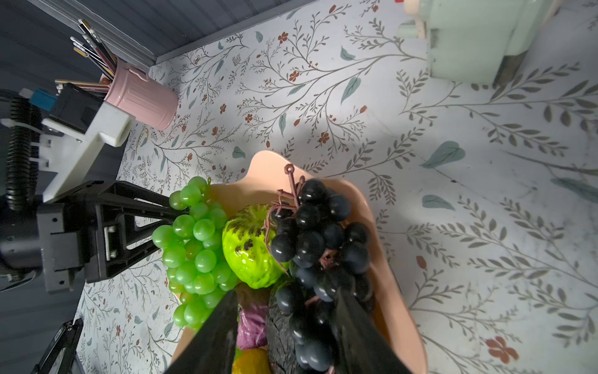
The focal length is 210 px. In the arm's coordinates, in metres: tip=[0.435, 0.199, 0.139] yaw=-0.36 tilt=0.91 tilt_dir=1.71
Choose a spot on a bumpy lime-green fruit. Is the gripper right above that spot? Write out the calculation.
Bumpy lime-green fruit: pixel (256, 268)
Where the gripper would land: (322, 291)
Offset right in the image ≈ -0.061 m
Offset up in the image ≈ 0.010 m
Image right, in the arm's axes = (cos(yaw), sin(yaw)) = (cos(-0.36), sin(-0.36)) = (0.936, -0.352)
Image up, in the arm's axes = (-sin(yaw), cos(yaw)) = (0.352, 0.936)
Move = offset right × image right + offset up × image up = -0.061 × (0.936, -0.352) + 0.010 × (0.352, 0.936) = (-0.054, 0.031) m
New position = tip + move = (0.435, 0.199) + (-0.054, 0.031) = (0.381, 0.230) m
Length of the move = √((-0.054)² + 0.031²) = 0.062 m
Lined up (within 0.02 m)? 0.062 ≥ 0.02, so no
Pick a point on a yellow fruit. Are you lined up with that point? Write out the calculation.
Yellow fruit: pixel (252, 361)
Where the gripper would land: (322, 291)
Offset right in the image ≈ -0.076 m
Offset up in the image ≈ -0.057 m
Image right, in the arm's axes = (cos(yaw), sin(yaw)) = (cos(-0.36), sin(-0.36)) = (0.936, -0.352)
Image up, in the arm's axes = (-sin(yaw), cos(yaw)) = (0.352, 0.936)
Move = offset right × image right + offset up × image up = -0.076 × (0.936, -0.352) + (-0.057) × (0.352, 0.936) = (-0.091, -0.027) m
New position = tip + move = (0.435, 0.199) + (-0.091, -0.027) = (0.344, 0.172) m
Length of the move = √((-0.091)² + (-0.027)²) = 0.095 m
Lined up (within 0.02 m)? 0.095 ≥ 0.02, so no
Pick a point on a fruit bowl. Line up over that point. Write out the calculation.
Fruit bowl: pixel (254, 190)
Where the gripper would land: (322, 291)
Offset right in the image ≈ -0.086 m
Offset up in the image ≈ 0.079 m
Image right, in the arm's axes = (cos(yaw), sin(yaw)) = (cos(-0.36), sin(-0.36)) = (0.936, -0.352)
Image up, in the arm's axes = (-sin(yaw), cos(yaw)) = (0.352, 0.936)
Move = offset right × image right + offset up × image up = -0.086 × (0.936, -0.352) + 0.079 × (0.352, 0.936) = (-0.053, 0.104) m
New position = tip + move = (0.435, 0.199) + (-0.053, 0.104) = (0.382, 0.303) m
Length of the move = √((-0.053)² + 0.104²) = 0.117 m
Lined up before moving (within 0.02 m)? 0.117 ≥ 0.02, so no
